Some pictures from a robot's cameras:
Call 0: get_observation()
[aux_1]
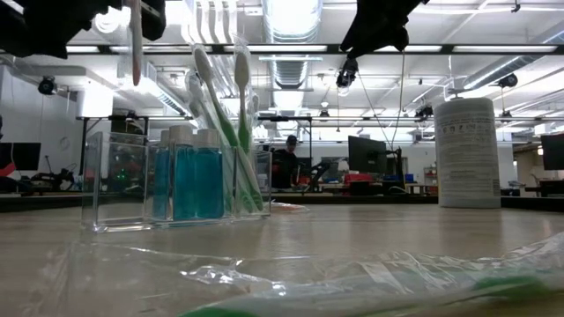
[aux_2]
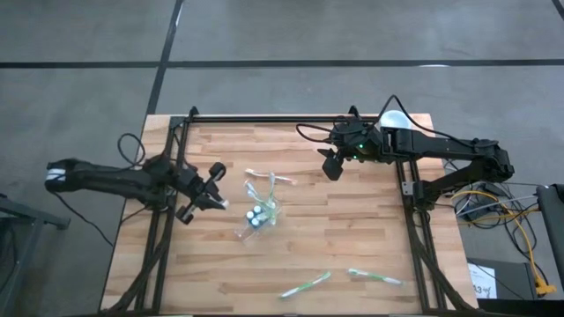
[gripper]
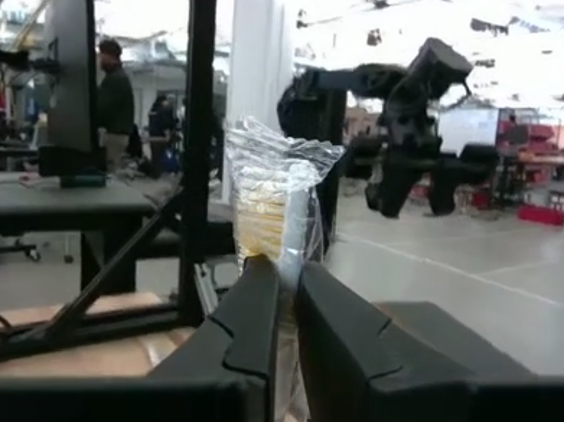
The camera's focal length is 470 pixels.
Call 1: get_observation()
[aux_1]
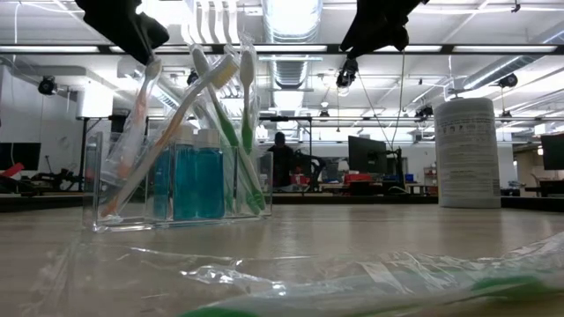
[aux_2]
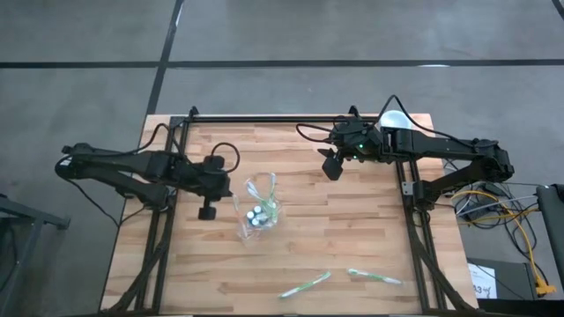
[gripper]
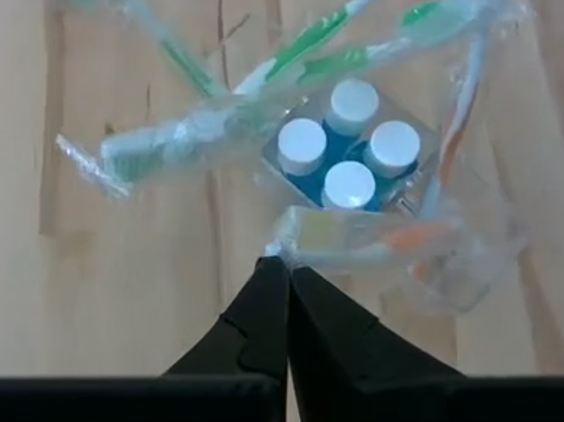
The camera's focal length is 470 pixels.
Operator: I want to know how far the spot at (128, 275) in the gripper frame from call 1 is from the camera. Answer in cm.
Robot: Looks like 29.4 cm.
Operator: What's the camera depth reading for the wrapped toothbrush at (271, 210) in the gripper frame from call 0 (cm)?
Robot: Maybe 11.1 cm.
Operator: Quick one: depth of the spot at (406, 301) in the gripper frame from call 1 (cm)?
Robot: Depth: 29.4 cm.
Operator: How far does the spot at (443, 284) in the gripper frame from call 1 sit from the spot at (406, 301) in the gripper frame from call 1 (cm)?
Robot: Just about 2.6 cm.
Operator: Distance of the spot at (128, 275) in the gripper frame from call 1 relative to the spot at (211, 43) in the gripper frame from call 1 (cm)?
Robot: It's about 17.5 cm.
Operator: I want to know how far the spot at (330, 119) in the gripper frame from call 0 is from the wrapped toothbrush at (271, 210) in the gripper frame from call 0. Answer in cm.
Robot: Just about 80.3 cm.
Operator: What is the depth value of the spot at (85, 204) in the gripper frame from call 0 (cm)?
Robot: Looks like 102.3 cm.
